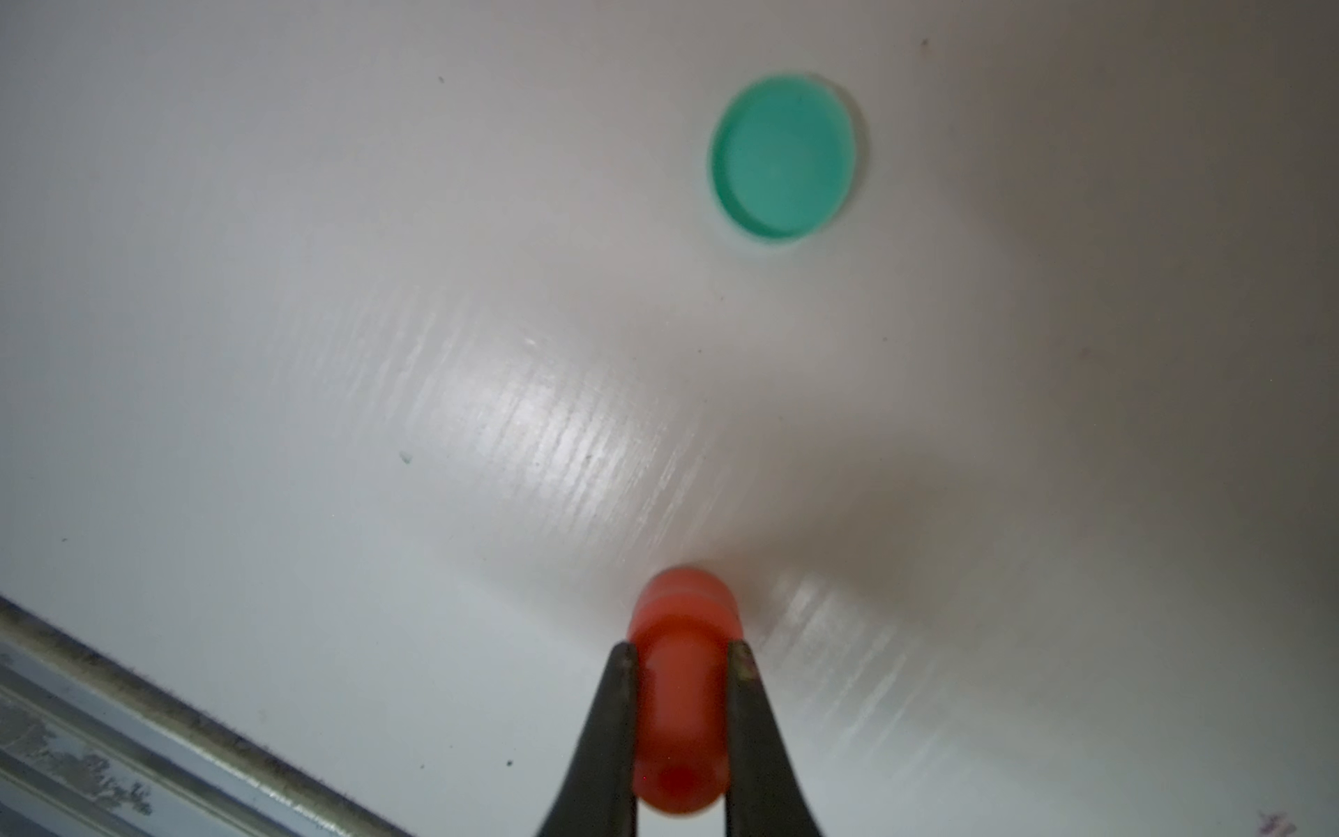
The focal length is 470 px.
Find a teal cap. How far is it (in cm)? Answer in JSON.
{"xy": [785, 155], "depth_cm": 8.9}
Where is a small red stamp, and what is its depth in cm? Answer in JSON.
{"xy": [682, 690], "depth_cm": 7.7}
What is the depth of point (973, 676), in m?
0.109
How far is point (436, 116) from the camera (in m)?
0.092
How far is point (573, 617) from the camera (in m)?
0.113
